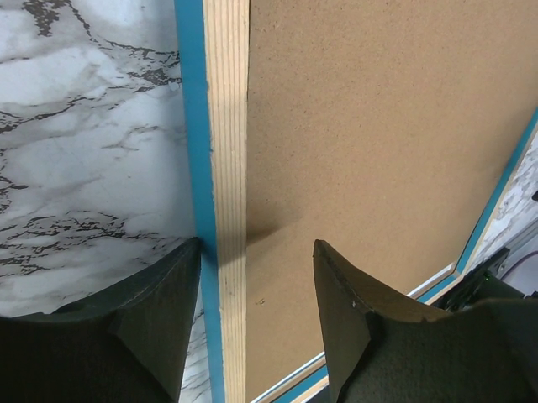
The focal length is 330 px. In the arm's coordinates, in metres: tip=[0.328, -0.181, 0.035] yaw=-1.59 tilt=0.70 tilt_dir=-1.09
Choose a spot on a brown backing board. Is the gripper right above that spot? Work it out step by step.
Brown backing board: pixel (391, 108)
Spot straight below the gripper: (245, 236)
Offset right in the picture ≈ 0.093 m
Offset up in the picture ≈ 0.045 m
Picture right, in the arm's axes = (cos(yaw), sin(yaw)) = (cos(-1.59), sin(-1.59)) = (-0.019, -1.000)
Picture up, in the arm's axes = (-sin(yaw), cos(yaw)) = (1.000, -0.019)
Move = offset right × picture right + offset up × picture up = 0.093 × (-0.019, -1.000) + 0.045 × (1.000, -0.019) = (0.043, -0.094) m
Goal = tip + move = (0.328, -0.181) + (0.043, -0.094) = (0.371, -0.275) m
Length of the move = √(0.043² + (-0.094)²) = 0.103 m
Lined up (within 0.02 m)? 0.103 ≥ 0.02, so no
